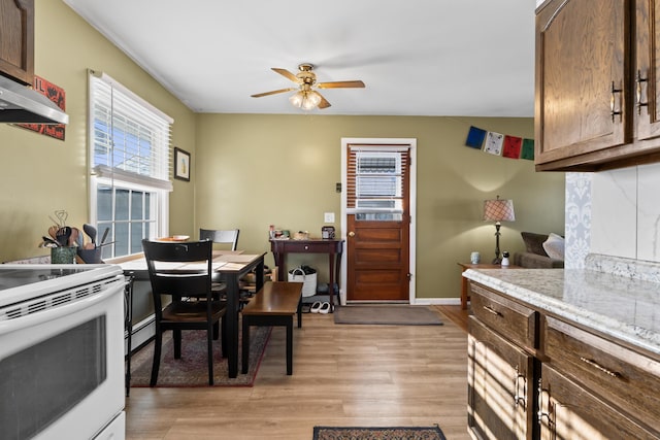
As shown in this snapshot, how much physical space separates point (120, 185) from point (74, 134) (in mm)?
642

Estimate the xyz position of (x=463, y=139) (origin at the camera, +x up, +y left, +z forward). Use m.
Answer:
(1.06, -1.77, 4.33)

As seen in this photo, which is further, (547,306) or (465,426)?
(465,426)

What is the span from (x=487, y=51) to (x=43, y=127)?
10.4 ft

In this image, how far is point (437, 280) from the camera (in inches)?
171

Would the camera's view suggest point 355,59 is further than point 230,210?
No

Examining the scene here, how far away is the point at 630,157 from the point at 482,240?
328 centimetres

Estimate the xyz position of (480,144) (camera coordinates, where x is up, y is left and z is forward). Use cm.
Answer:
(99, -198, 431)

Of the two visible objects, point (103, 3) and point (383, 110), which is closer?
point (103, 3)

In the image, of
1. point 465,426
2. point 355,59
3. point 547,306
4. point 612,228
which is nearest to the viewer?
point 547,306

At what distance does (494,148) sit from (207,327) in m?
4.04

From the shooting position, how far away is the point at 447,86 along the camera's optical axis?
3381 millimetres

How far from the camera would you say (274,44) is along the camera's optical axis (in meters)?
2.57

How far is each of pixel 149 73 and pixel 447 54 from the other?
270 centimetres

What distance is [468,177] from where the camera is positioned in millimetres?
4340

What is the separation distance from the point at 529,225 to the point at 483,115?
1575 mm

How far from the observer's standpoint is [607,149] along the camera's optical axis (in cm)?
115

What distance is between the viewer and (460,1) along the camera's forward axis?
2068mm

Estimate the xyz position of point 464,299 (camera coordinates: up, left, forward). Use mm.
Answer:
(-982, -1664, 4043)

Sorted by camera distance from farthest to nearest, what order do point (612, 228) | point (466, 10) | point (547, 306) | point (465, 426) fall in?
1. point (466, 10)
2. point (465, 426)
3. point (612, 228)
4. point (547, 306)

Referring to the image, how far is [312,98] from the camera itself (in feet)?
9.52

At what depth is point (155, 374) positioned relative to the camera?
2188 mm

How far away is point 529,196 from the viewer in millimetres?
4359
